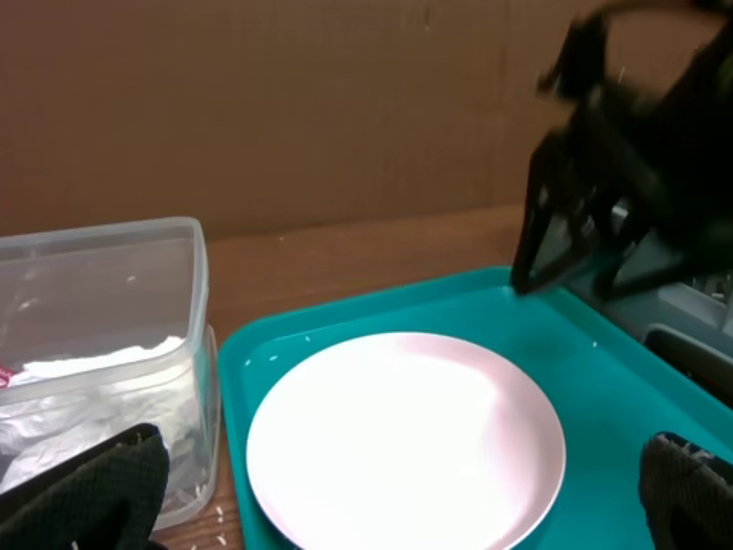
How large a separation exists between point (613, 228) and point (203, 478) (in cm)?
25.2

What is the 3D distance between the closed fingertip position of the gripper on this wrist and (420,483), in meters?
0.205

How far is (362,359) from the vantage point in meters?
0.361

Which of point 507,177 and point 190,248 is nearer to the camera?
point 190,248

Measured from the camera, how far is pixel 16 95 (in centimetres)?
49.5

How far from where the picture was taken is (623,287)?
274 mm

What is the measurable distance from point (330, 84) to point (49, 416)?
16.47 inches

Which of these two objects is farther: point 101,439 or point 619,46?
point 619,46

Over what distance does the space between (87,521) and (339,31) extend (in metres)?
0.534

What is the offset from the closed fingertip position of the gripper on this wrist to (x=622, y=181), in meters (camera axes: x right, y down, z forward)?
(0.099, -0.073, 0.101)

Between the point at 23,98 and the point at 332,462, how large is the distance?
461mm

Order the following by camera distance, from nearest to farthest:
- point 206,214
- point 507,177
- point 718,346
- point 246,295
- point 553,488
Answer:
point 553,488
point 718,346
point 246,295
point 206,214
point 507,177

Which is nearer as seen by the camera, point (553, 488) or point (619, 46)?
point (553, 488)

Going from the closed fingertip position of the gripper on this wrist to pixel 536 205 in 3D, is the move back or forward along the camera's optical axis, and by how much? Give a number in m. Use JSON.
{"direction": "forward", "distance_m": 0.148}

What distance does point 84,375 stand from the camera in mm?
243

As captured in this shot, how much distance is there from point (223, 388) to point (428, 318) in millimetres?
178

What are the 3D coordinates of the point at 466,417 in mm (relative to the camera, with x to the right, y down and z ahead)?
(66, 94, 321)

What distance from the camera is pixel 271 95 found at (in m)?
0.541

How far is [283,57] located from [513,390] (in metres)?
0.408

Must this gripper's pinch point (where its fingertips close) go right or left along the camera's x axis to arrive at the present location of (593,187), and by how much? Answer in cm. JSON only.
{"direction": "right", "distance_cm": 9.2}

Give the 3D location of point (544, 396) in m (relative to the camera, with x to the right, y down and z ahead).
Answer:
(0.115, 0.078, 0.311)

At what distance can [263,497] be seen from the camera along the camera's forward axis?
26.2 centimetres

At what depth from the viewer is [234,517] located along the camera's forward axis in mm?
275

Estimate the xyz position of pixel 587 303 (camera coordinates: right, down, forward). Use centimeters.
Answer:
(19.4, 2.5, 42.0)

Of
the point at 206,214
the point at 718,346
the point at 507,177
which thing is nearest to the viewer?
the point at 718,346

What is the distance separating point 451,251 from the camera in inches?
21.74

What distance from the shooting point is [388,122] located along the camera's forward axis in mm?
581
